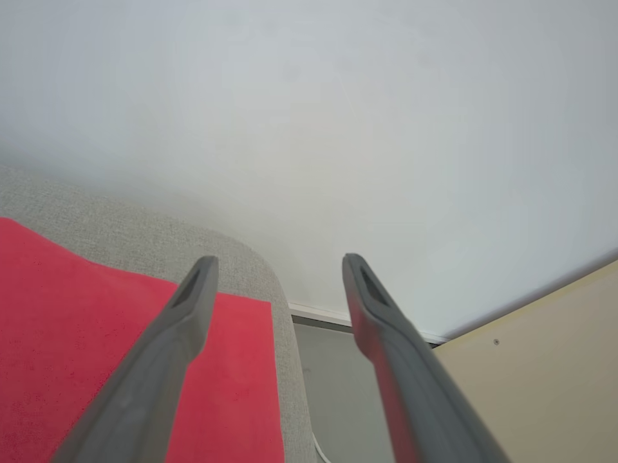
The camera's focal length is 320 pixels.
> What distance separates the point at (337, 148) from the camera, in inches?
14.9 in
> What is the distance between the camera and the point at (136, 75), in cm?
28.7 cm
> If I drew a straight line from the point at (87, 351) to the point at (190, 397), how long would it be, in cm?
6.8 cm
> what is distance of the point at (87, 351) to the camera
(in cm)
17.3 cm
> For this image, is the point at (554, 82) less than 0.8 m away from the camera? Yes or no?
yes
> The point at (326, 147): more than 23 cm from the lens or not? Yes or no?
yes
